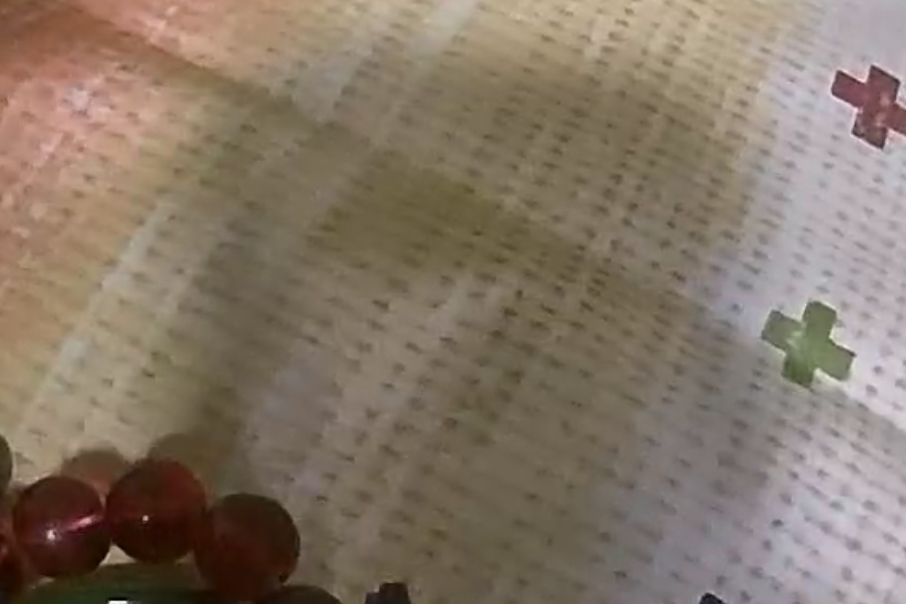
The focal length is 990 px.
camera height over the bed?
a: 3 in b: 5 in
b
